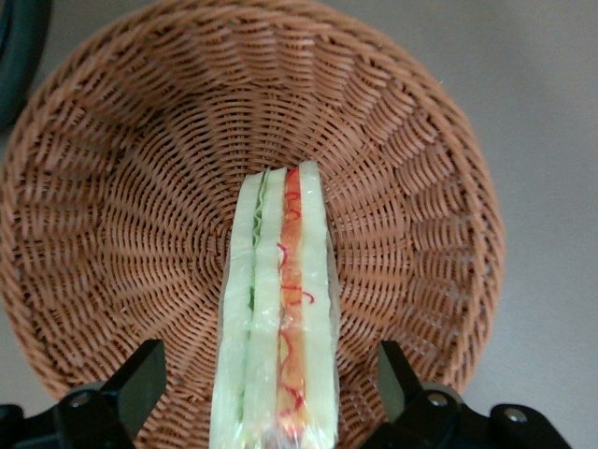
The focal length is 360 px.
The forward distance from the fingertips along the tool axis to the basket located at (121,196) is 9.8 centimetres.
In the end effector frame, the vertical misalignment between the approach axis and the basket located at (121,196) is 6.0 centimetres up.
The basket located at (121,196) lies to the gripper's left.
